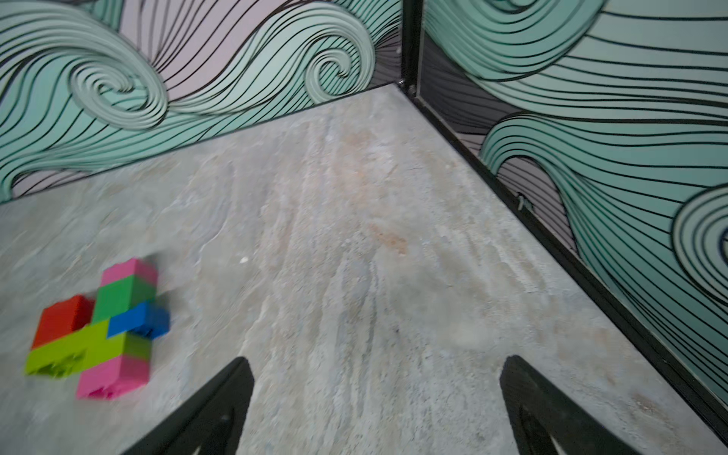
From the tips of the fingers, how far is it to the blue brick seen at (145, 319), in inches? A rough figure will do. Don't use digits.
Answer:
ten inches
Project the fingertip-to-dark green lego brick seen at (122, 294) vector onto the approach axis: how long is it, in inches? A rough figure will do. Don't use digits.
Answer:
five inches
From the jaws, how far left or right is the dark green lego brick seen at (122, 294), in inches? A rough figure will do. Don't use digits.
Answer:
ten inches to the left
